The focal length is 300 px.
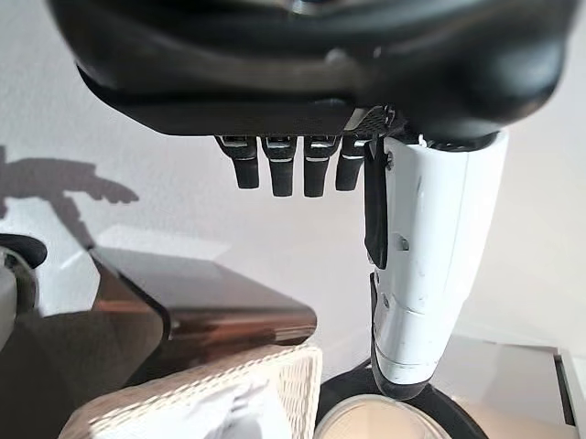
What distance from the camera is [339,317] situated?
1067mm

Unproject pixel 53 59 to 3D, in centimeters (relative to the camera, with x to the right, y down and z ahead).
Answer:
(-38.5, -24.3, 46.7)

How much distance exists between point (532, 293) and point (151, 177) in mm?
1604

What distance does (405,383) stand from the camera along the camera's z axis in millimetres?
105

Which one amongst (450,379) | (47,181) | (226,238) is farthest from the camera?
(450,379)

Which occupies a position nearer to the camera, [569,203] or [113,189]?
[113,189]

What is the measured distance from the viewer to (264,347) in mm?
375

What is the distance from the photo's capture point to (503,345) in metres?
1.27

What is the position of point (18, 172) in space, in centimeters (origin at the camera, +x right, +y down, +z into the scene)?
(-42.3, -6.3, 45.0)

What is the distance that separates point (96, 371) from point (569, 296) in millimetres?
1694

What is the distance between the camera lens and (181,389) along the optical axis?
0.884 ft

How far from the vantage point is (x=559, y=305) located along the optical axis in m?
1.27

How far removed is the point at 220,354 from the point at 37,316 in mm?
362

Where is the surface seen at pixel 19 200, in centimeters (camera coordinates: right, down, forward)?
(-42.5, -2.0, 45.3)

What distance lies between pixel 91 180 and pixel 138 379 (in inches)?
14.88

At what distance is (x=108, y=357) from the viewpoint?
55.1cm

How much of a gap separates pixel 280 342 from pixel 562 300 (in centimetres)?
146.8

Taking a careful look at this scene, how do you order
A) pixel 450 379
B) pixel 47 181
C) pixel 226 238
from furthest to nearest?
pixel 450 379
pixel 226 238
pixel 47 181

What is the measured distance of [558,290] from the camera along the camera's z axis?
128.6cm

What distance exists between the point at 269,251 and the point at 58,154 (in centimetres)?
50.2

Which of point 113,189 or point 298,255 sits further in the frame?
point 298,255

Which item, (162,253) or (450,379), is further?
(450,379)

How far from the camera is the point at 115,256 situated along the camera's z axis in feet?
1.82
